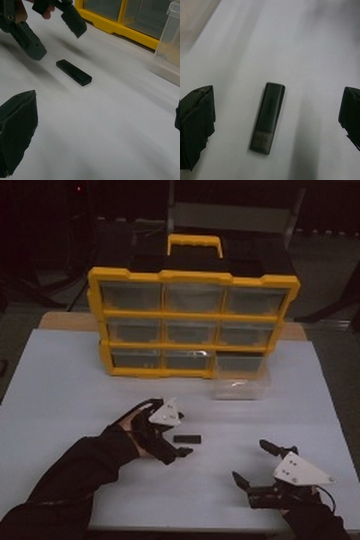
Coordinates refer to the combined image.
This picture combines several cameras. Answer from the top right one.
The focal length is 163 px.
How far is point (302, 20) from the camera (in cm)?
20.5
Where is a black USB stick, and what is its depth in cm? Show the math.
Pixel: (268, 115)
Edges: (258, 153), (276, 83)
Size in the image = sqrt((276 - 258)^2 + (153 - 83)^2) = 72 px
Actual size: about 6.1 cm
Depth = focal length * actual size / size in the image = 163 * 6.1 / 72 = 13.8 cm
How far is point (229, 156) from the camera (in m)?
0.128
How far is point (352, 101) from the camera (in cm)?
8.5
